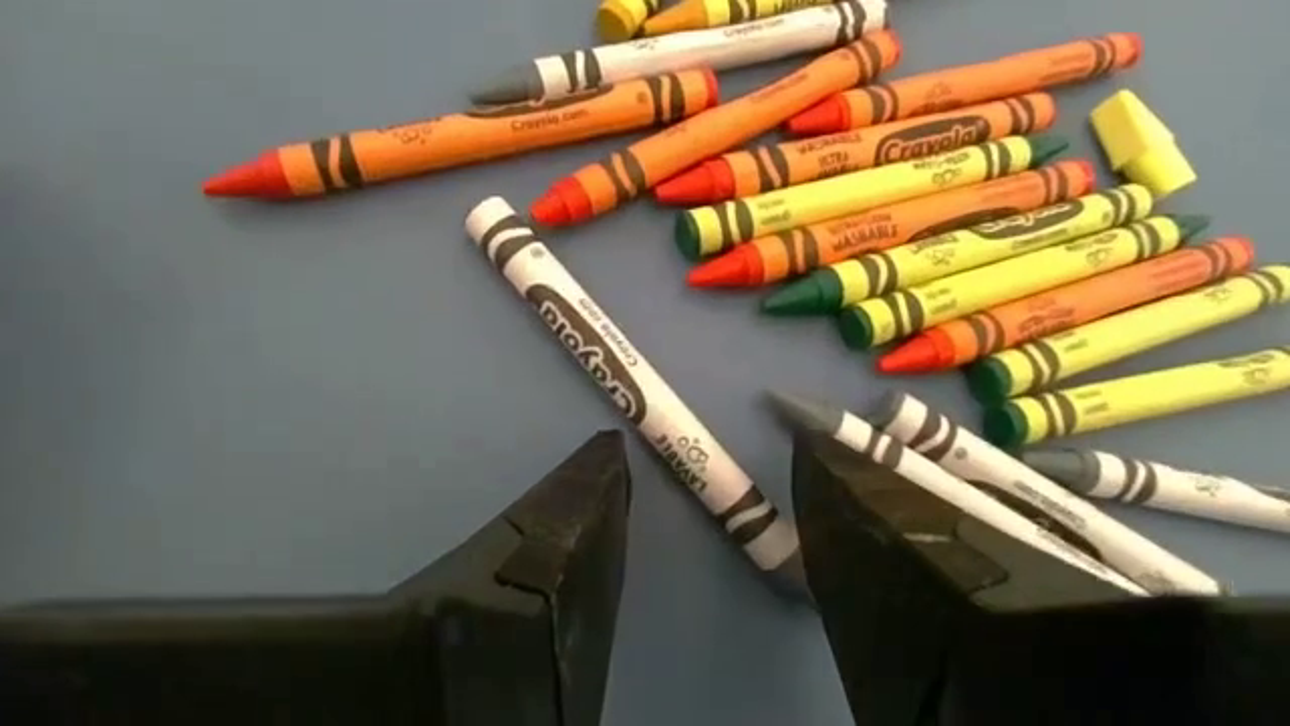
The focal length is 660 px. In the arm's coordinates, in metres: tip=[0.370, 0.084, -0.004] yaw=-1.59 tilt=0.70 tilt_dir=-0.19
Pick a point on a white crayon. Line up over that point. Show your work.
White crayon: pixel (615, 380)
Going straight down, the gripper lands at: (710, 471)
Error right in the image ≈ -0.015 m
Error up in the image ≈ 0.015 m
Image right, in the arm's axes = (cos(yaw), sin(yaw)) = (cos(-1.59), sin(-1.59)) = (-0.019, -1.000)
Image up, in the arm's axes = (-sin(yaw), cos(yaw)) = (1.000, -0.019)
Move = error right * image right + error up * image up = -0.015 * (-0.019, -1.000) + 0.015 * (1.000, -0.019) = (0.015, 0.015) m
Target = tip + move = (0.370, 0.084) + (0.015, 0.015) = (0.385, 0.099) m
Distance to move = sqrt(0.015^2 + 0.015^2) = 0.021 m
Lined up before moving (within 0.02 m)? 0.021 >= 0.02, so no
